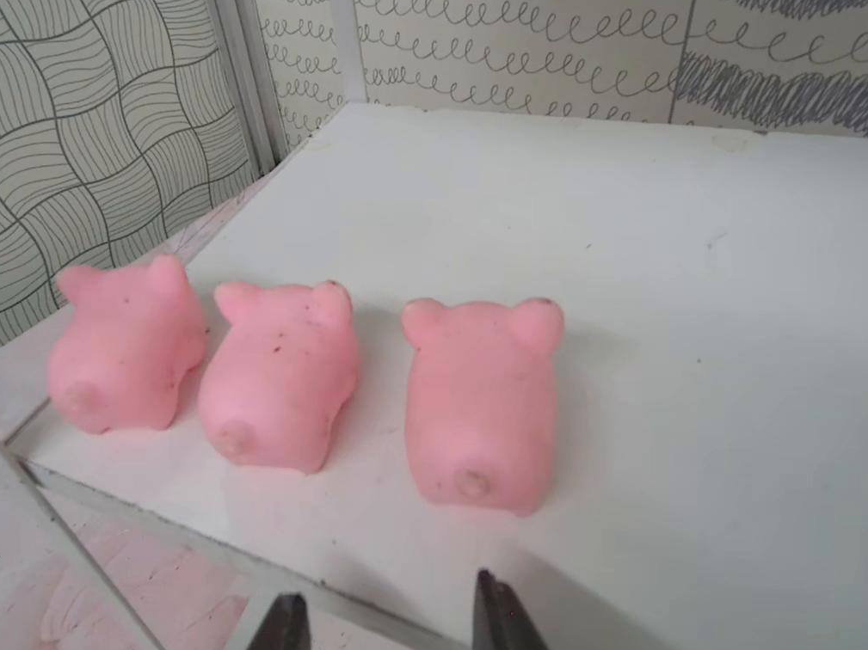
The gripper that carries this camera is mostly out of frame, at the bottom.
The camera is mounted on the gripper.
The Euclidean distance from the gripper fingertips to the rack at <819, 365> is 11.1 centimeters.
